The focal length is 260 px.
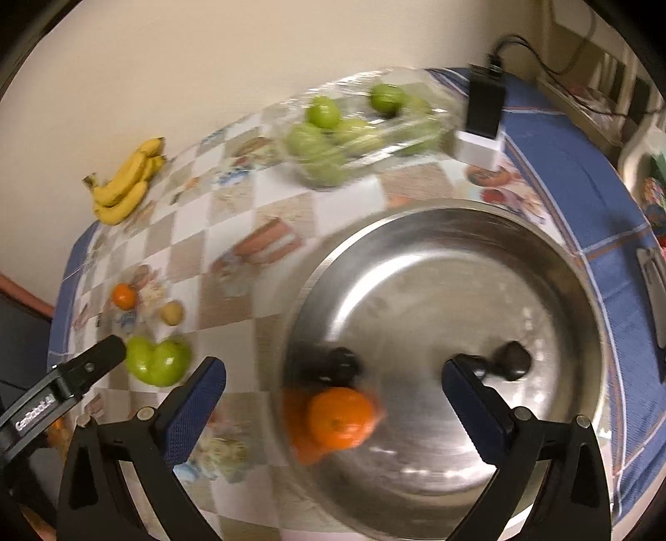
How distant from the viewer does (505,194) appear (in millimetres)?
186

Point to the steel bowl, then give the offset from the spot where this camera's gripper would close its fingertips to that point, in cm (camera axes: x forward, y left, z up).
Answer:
(541, 258), offset (0.9, -15.0, 5.6)

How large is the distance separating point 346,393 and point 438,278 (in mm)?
104

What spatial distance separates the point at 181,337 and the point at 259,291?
0.101 meters

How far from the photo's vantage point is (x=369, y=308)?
0.182 meters

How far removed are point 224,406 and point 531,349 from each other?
243 millimetres

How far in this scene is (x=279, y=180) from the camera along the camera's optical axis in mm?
263

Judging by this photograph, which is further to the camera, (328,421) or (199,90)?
(199,90)

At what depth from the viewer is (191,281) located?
24.5 cm

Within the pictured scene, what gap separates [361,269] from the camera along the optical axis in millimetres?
183

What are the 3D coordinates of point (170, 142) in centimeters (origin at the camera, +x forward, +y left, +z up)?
(37.5, 32.2, 28.5)

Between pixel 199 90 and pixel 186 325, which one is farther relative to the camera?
pixel 199 90

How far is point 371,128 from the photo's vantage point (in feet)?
0.669

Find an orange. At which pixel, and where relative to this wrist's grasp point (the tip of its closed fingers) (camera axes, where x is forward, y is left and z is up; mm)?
(339,418), offset (1, -3, -38)

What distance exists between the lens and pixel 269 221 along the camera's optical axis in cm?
24.3

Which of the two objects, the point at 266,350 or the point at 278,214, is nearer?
the point at 266,350

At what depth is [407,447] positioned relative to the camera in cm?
14.0

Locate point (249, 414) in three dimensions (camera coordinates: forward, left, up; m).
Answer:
(0.177, 0.066, -0.102)

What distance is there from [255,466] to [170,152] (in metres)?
0.547
